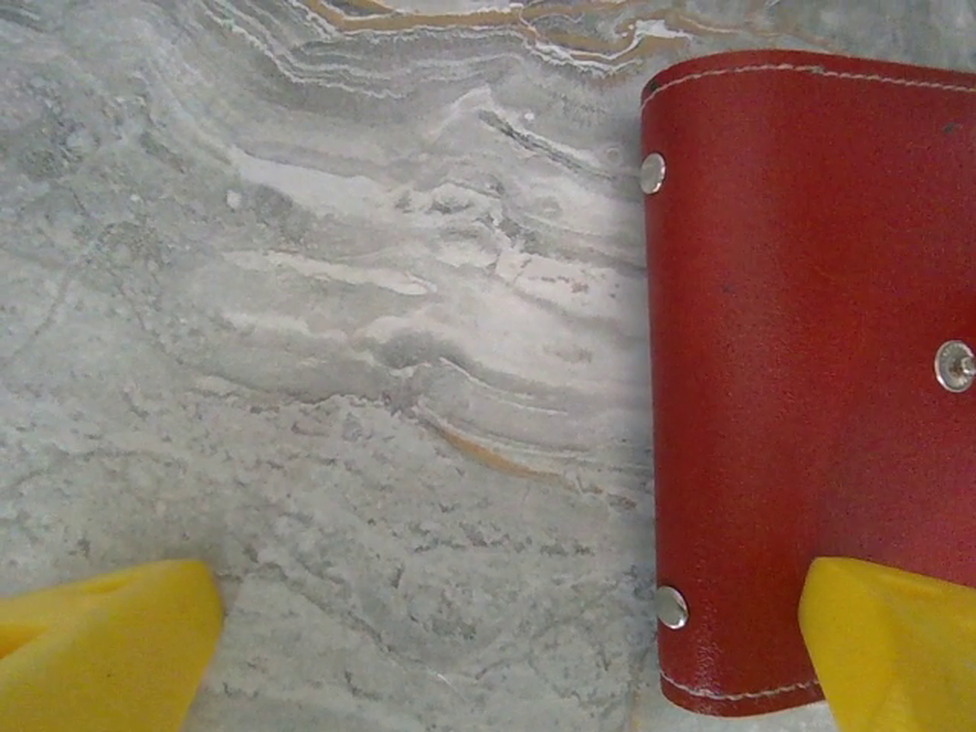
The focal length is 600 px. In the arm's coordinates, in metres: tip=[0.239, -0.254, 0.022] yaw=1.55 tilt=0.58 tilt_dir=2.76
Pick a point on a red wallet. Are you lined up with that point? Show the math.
Red wallet: at (809, 179)
Where the gripper would land: (491, 576)
Offset right in the picture ≈ 0.047 m
Offset up in the picture ≈ 0.065 m
Picture right, in the arm's axes = (cos(yaw), sin(yaw)) = (cos(1.55), sin(1.55)) = (0.021, 1.000)
Picture up, in the arm's axes = (-sin(yaw), cos(yaw)) = (-1.000, 0.021)
Move = offset right × picture right + offset up × picture up = 0.047 × (0.021, 1.000) + 0.065 × (-1.000, 0.021) = (-0.064, 0.048) m
Goal = tip + move = (0.239, -0.254) + (-0.064, 0.048) = (0.175, -0.206) m
Length of the move = √((-0.064)² + 0.048²) = 0.080 m
Lined up (within 0.02 m)? 0.080 ≥ 0.02, so no
